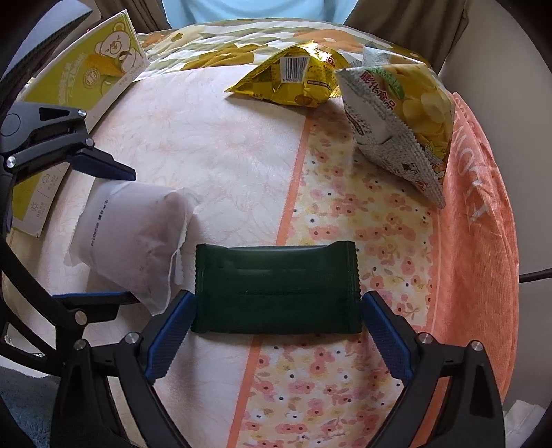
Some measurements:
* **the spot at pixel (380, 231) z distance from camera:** 5 in
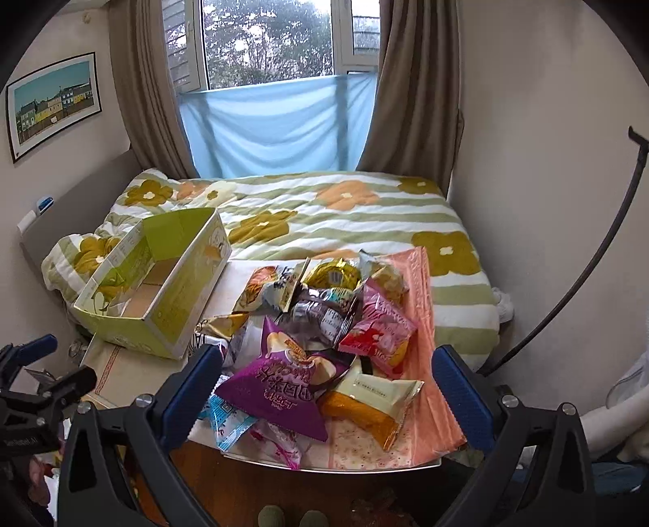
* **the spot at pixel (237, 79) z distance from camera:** 46 in
